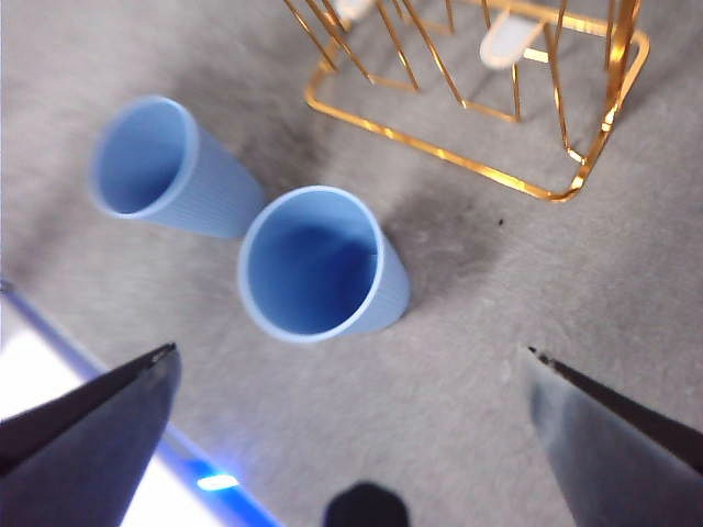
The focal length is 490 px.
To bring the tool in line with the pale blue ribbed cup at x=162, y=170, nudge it left.
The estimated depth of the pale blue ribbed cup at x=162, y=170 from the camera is 37 cm.
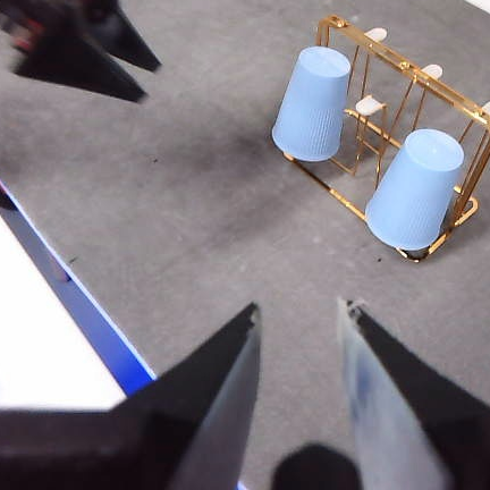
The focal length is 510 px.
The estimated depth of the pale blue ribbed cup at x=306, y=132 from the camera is 55 cm.
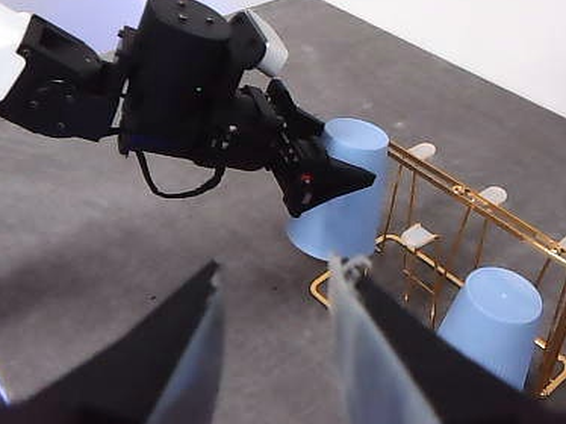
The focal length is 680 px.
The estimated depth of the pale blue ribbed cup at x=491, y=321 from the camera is 48 cm.
